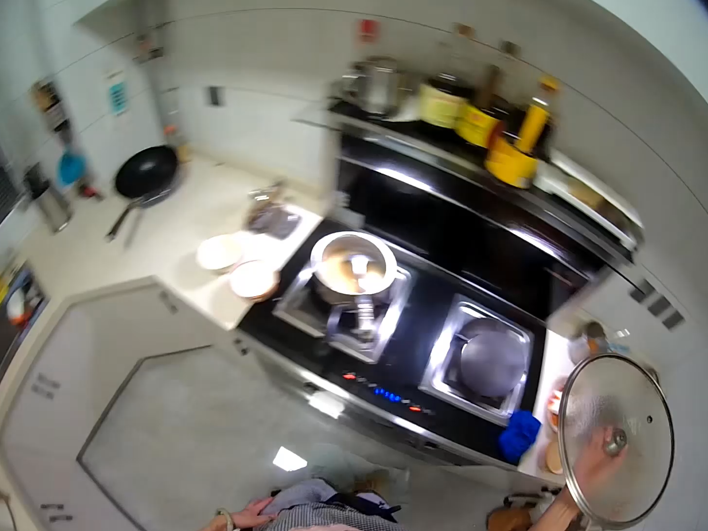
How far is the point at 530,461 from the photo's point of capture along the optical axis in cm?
59.6

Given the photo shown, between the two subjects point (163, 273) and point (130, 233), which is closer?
point (163, 273)

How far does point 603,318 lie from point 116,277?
185.5 centimetres

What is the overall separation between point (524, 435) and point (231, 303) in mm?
906

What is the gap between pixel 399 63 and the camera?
0.526 meters

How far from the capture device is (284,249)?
897 mm

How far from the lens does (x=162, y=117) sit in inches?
39.11

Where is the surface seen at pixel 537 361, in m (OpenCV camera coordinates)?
(0.591, 0.296, 0.791)

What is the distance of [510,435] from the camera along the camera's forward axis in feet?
2.150

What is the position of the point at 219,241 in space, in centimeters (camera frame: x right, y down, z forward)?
(-42.1, -8.1, 87.7)

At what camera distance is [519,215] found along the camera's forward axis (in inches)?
29.26

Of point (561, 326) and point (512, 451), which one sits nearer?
point (512, 451)

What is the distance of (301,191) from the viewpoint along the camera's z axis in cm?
96.3

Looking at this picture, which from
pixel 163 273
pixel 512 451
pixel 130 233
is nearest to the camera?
pixel 512 451

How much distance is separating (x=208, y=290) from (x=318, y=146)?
503mm

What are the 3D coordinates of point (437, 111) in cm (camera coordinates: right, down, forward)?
(18.7, -34.0, 58.3)

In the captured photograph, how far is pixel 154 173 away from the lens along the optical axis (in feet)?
3.337

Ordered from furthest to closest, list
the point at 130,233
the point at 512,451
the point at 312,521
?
the point at 130,233 → the point at 512,451 → the point at 312,521

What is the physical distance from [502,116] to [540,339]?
70.4cm

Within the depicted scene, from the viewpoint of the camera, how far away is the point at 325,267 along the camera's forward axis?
76.2 centimetres

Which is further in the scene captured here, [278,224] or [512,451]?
[278,224]

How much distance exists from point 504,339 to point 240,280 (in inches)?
31.45

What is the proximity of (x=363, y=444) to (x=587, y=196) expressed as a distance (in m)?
1.327
